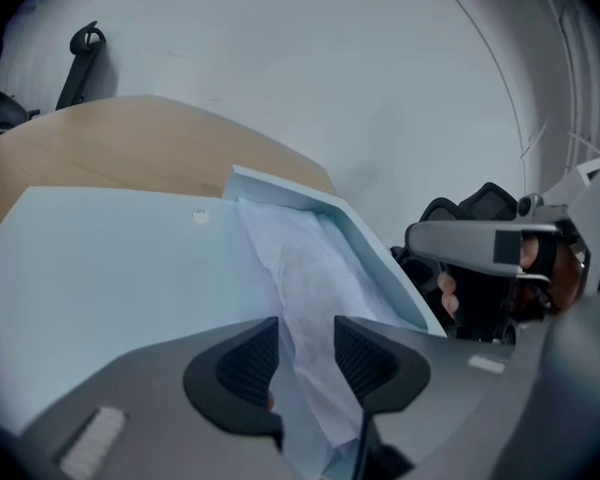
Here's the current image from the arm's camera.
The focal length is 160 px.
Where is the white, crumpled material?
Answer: In the pale blue box
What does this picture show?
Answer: A wide-angle view past a gripper's black-tipped jaws shows a pale blue open box holding something white and crumpled, with a wooden tabletop behind it and another gripper device held at the right.
Estimate the distance between the camera and the spot at pixel 210,257. (in centimeters)
Answer: 15.4
distance camera the point at 303,280
(in centimeters)
Answer: 18.0
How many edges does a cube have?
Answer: Twelve
